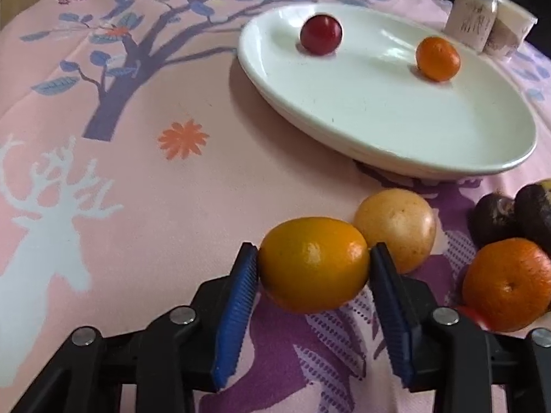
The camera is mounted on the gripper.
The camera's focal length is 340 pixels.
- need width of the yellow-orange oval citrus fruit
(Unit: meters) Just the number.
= 0.036
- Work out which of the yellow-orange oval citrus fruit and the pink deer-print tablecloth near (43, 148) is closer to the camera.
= yellow-orange oval citrus fruit
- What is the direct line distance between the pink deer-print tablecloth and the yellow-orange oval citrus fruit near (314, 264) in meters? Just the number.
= 0.190
